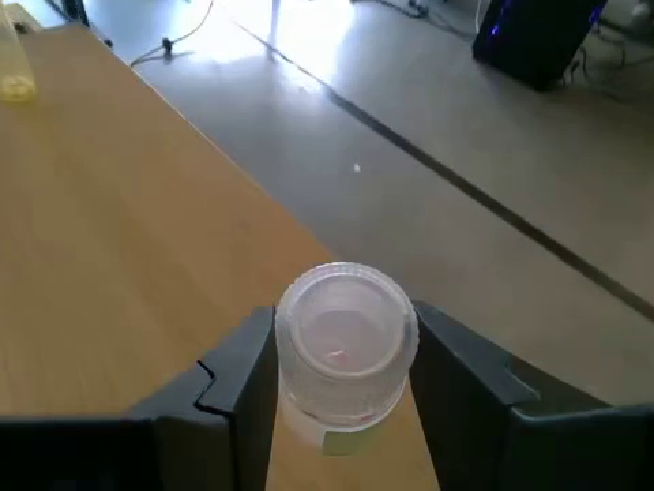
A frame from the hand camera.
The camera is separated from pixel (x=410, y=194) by 171.9 centimetres.
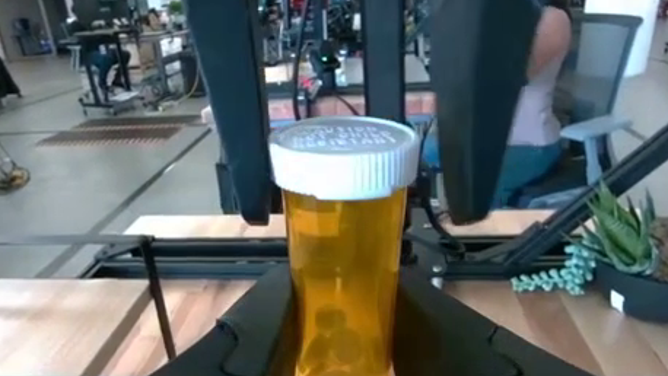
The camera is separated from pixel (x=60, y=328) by 26.5 centimetres.
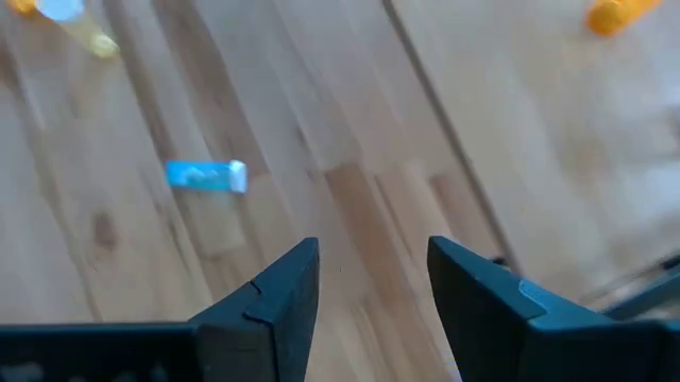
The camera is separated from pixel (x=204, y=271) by 30.0 centimetres.
